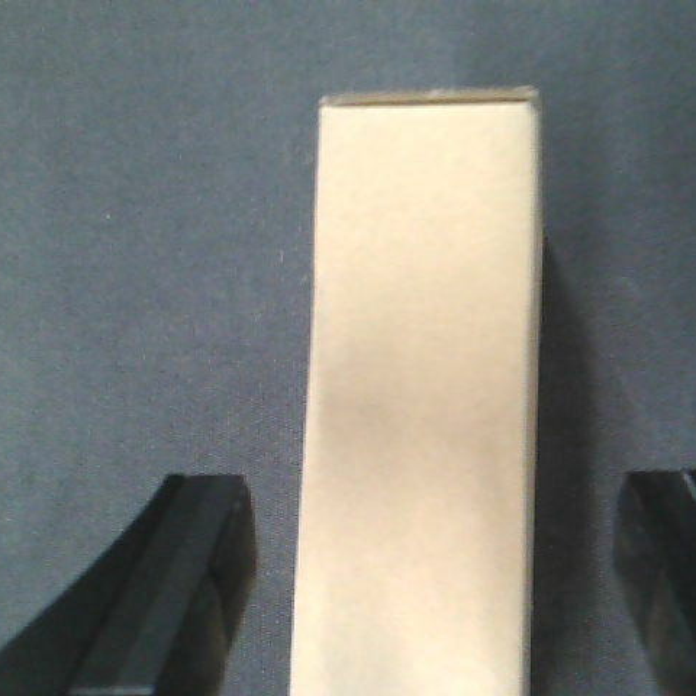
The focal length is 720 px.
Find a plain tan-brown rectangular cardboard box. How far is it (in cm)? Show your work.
Location: (413, 566)
Edges: (309, 388), (535, 396)
Size in the image = sqrt((535 - 309)**2 + (396 - 388)**2) = 226 px
Real size ~ 5.0 cm
Depth = focal length * real size / size in the image = 720 * 5.0 / 226 = 15.9 cm
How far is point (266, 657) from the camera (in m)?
0.33
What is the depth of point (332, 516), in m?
0.17
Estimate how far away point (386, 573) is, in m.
0.15
